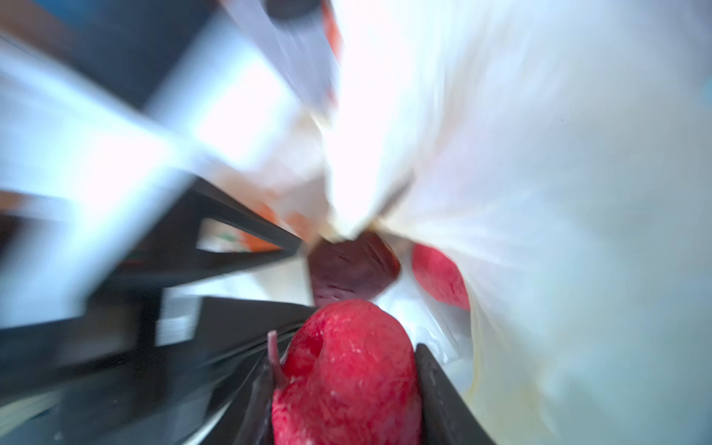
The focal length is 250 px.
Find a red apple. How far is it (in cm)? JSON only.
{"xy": [346, 385], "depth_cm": 7.2}
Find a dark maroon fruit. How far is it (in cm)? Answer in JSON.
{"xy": [350, 269], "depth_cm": 18.2}
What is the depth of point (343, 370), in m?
0.074
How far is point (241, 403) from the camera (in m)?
0.068
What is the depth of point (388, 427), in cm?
7.1
